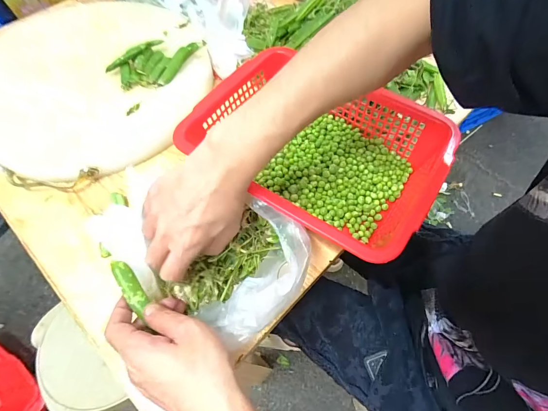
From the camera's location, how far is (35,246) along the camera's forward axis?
42.3cm

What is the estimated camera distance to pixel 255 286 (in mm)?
328

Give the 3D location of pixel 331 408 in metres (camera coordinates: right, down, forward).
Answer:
(0.177, 0.614, 0.930)

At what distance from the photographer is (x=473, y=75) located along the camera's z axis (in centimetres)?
25.1

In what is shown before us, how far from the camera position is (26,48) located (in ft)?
2.185

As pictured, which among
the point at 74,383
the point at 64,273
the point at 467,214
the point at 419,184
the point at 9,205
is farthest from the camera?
the point at 467,214

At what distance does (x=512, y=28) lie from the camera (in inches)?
8.29

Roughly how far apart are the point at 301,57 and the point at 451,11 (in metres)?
0.125

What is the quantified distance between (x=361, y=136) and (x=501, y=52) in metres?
0.227

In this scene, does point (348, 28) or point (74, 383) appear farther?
point (74, 383)

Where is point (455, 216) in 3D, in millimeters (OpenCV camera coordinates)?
(748, 45, 1201)

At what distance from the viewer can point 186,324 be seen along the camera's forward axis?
0.281 meters

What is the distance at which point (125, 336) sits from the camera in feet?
0.941

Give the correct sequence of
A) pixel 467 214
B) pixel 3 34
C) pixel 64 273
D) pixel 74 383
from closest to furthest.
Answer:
pixel 64 273
pixel 74 383
pixel 3 34
pixel 467 214

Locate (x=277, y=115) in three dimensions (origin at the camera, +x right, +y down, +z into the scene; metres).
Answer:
(0.005, -0.081, 0.281)

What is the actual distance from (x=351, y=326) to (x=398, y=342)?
78 mm

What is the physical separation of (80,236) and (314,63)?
1.159ft

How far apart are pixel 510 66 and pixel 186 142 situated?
0.330 m

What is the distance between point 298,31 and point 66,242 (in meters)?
0.447

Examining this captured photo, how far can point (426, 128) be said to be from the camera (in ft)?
1.260

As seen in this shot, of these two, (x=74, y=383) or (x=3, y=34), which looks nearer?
(x=74, y=383)

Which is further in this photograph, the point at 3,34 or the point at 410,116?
the point at 3,34

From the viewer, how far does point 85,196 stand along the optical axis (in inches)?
18.15
